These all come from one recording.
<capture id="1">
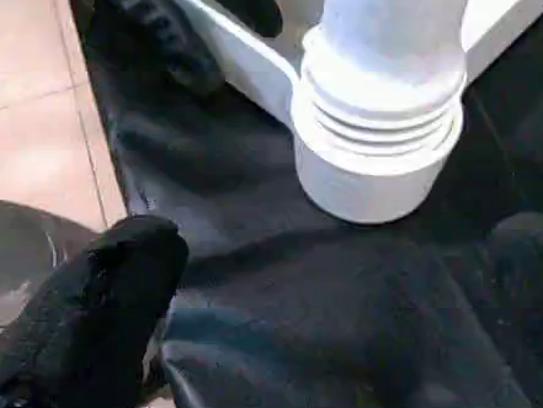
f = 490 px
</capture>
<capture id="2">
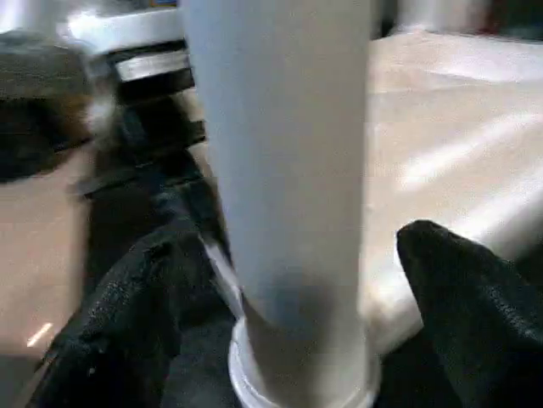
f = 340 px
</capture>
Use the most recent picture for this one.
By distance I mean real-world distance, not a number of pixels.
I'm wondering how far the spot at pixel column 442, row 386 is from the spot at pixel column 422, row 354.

roughly 0.016 meters

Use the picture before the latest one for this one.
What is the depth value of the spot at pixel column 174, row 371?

The camera is 0.155 meters from the spot at pixel column 174, row 371.

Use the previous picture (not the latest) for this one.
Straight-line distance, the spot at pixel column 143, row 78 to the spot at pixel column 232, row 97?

Looks like 0.041 meters.

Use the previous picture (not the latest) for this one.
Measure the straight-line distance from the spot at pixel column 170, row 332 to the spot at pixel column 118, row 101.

Estimated: 0.104 meters.

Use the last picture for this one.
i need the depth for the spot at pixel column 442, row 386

That's 0.151 meters.

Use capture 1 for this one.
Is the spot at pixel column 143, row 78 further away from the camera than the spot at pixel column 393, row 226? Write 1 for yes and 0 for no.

1

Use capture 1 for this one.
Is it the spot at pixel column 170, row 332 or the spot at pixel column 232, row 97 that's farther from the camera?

The spot at pixel column 232, row 97 is farther.

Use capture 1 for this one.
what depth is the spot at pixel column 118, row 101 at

0.210 meters from the camera.

